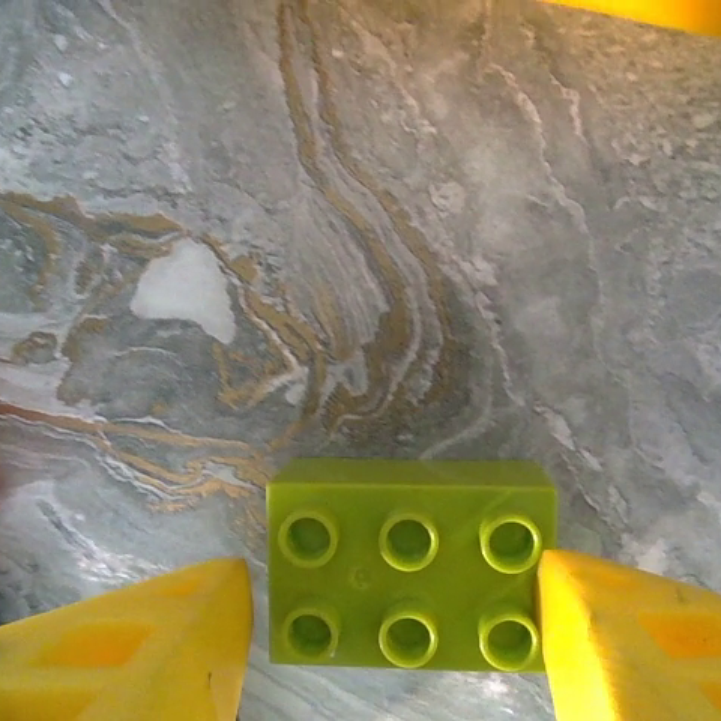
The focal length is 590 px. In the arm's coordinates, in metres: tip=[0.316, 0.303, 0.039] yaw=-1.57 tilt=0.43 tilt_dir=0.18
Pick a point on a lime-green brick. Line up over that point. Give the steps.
Lime-green brick: pixel (409, 559)
Spot straight below the gripper: (395, 579)
Error right in the image ≈ 0.003 m
Error up in the image ≈ 0.003 m
Image right, in the arm's axes = (cos(yaw), sin(yaw)) = (cos(-1.57), sin(-1.57)) = (0.001, -1.000)
Image up, in the arm's axes = (-sin(yaw), cos(yaw)) = (1.000, 0.001)
Move = error right × image right + error up × image up = 0.003 × (0.001, -1.000) + 0.003 × (1.000, 0.001) = (0.003, -0.003) m
Target = tip + move = (0.316, 0.303) + (0.003, -0.003) = (0.319, 0.300) m
Distance to move = √(0.003² + (-0.003)²) = 0.004 m
Lined up already (within 0.02 m)? 0.004 < 0.02, so yes
